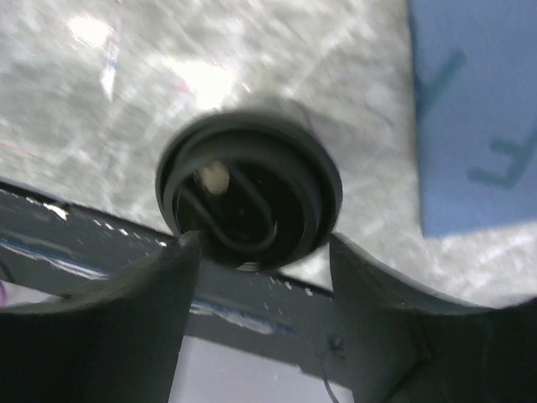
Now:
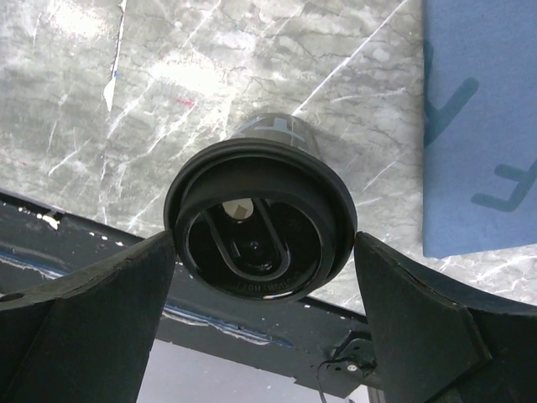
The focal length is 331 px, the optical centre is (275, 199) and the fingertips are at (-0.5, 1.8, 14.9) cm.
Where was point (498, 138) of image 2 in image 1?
[490, 111]
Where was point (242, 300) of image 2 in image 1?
[234, 273]
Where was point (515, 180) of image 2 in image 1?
[511, 154]
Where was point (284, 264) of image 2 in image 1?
[270, 234]
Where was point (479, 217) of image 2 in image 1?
[476, 195]
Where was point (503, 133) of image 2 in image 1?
[495, 106]
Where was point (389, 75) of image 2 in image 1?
[378, 54]
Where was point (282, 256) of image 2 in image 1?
[268, 225]
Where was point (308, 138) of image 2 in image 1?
[302, 119]
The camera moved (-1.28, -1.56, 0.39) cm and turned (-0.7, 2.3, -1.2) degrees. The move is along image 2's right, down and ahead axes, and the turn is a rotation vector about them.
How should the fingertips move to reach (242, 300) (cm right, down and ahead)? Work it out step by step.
Match in image 1: (234, 273)
Lens distortion: small
With the camera's turn undone = (234, 273) rotated by (0.7, -2.3, 1.2) degrees = (219, 268)
Parallax in y = 268 - 300 = -32 px
Pixels from centre = 268 - 199 = 69 px
Depth = (focal length × move down - pixels from centre × move ahead) / parallax = (331 × (-1.56) - 69 × 0.39) / (-32) = (-516.36 - 26.91) / (-32) = -543.27 / (-32) = 17.0 cm
Right of the camera = (x - centre x) × depth / focal length = (242 - 275) × 17.0 / 331 = -1.7 cm
Down from the camera = (y - centre y) × depth / focal length = (300 - 199) × 17.0 / 331 = 5.2 cm
From the fingertips = (right, down, depth) - fingertips = (-1.7, 5.2, 17.0) - (-0.5, 1.8, 14.9) = (-1.2, 3.4, 2.1) cm
Between the fingers? no
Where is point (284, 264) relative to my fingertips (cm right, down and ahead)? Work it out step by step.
Match in image 1: (270, 234)
Lens distortion: small
With the camera's turn undone = (270, 234) rotated by (0.7, -2.3, 1.2) degrees = (256, 230)
Parallax in y = 230 - 264 = -34 px
Pixels from centre = 230 - 199 = 31 px
Depth = (focal length × move down - pixels from centre × move ahead) / parallax = (331 × (-1.56) - 31 × 0.39) / (-34) = (-516.36 - 12.09) / (-34) = -528.45 / (-34) = 15.5 cm
Right of the camera = (x - centre x) × depth / focal length = (284 - 275) × 15.5 / 331 = 0.4 cm
Down from the camera = (y - centre y) × depth / focal length = (264 - 199) × 15.5 / 331 = 3.0 cm
From the fingertips = (right, down, depth) - fingertips = (0.4, 3.0, 15.5) - (-0.5, 1.8, 14.9) = (0.9, 1.2, 0.6) cm
Between the fingers? maybe
